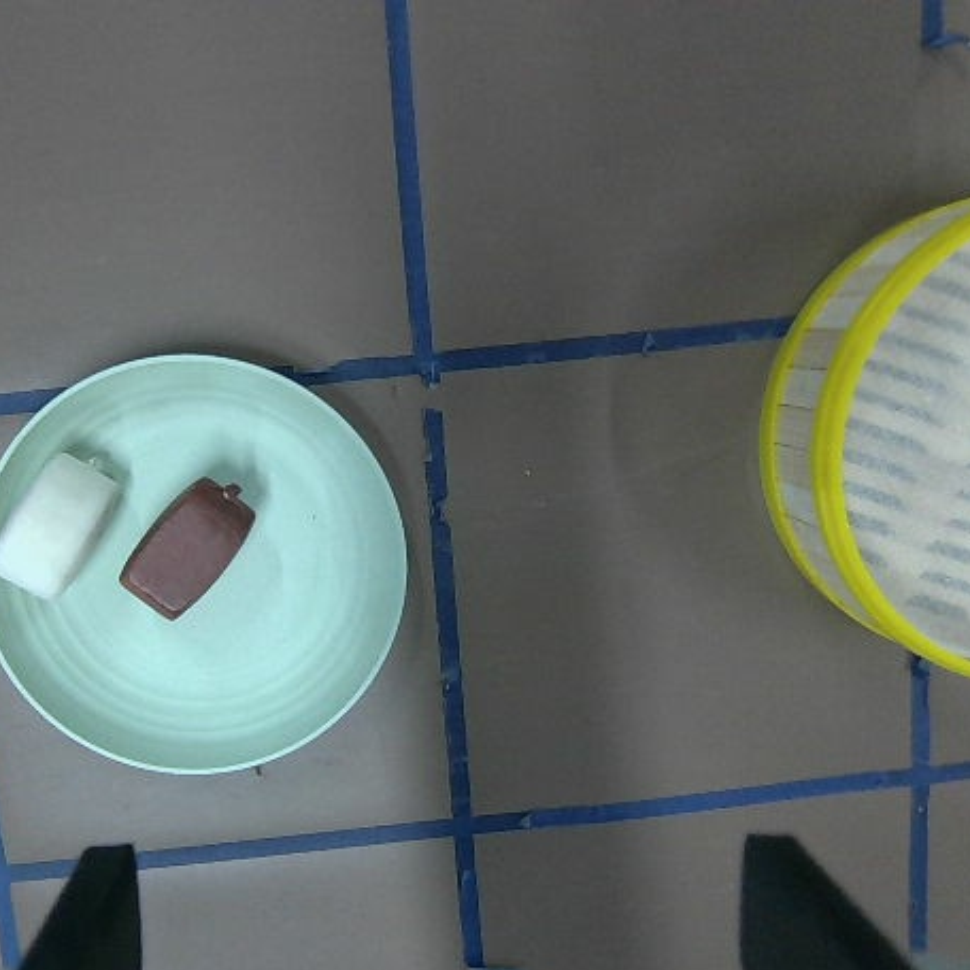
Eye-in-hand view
required lateral move for the white bun @ (54, 528): Left
pre-approach TCP alignment for the red-brown bun @ (188, 549): Left by 9.0 cm, up by 1.0 cm
the white bun @ (54, 528) forward separation from the jaw tips along the gripper's pointing direction: 28.2 cm
TCP to the red-brown bun @ (188, 549) along tool axis: 28.0 cm
